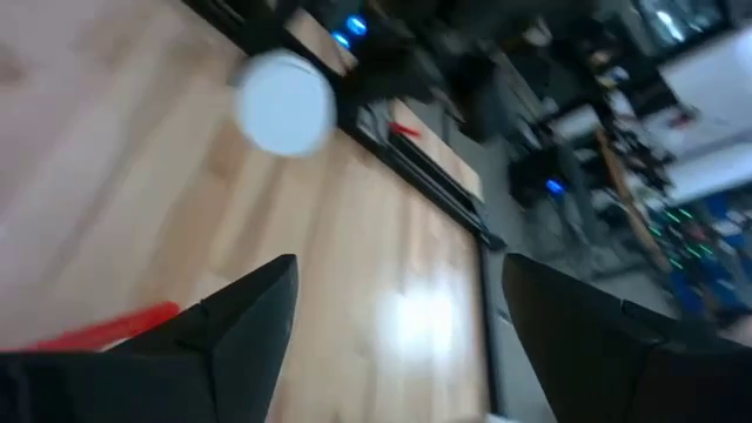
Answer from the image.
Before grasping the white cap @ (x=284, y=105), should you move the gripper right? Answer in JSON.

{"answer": false}

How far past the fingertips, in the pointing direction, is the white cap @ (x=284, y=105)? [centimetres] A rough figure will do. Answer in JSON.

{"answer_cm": 6}

